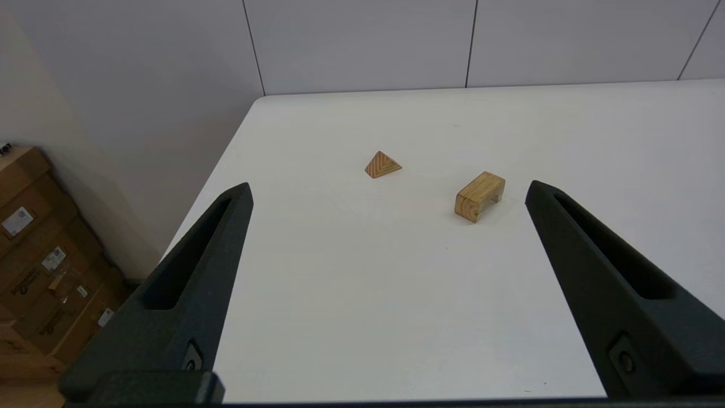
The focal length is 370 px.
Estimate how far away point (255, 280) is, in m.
0.371
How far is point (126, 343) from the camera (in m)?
0.066
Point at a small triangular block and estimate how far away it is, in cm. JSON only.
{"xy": [383, 165], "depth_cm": 50.4}
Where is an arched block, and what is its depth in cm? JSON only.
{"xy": [478, 196], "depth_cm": 40.8}
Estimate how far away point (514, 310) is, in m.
0.333
